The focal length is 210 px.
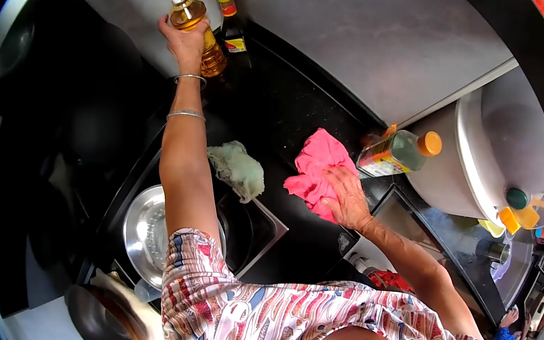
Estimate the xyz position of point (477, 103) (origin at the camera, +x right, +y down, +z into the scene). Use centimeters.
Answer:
(30.0, -10.2, 19.2)

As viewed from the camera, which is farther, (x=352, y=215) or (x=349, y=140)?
(x=349, y=140)

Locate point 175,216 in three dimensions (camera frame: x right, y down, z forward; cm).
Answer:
(-11.5, 5.4, 23.3)

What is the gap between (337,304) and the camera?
201 mm

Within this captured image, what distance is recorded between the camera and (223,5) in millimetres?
343

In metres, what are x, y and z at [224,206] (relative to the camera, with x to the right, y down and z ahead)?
(-0.109, 0.084, 0.478)

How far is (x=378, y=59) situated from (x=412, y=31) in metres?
0.099

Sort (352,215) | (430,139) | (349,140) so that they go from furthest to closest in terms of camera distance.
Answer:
(349,140), (352,215), (430,139)

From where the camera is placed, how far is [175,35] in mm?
302

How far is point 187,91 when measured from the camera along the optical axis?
0.306 m

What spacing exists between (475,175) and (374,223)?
0.232 metres

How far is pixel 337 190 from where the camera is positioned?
0.408 meters

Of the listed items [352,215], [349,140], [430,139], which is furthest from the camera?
[349,140]

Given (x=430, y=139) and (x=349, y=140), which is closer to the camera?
(x=430, y=139)

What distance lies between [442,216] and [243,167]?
0.525 m

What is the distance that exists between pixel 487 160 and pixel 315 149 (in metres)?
0.329

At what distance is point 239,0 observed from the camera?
0.392 m

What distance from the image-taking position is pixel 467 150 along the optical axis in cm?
20.3

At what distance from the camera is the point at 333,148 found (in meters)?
0.445

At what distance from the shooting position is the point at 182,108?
0.973ft

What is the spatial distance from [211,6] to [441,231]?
0.844m

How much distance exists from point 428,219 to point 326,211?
0.294 metres
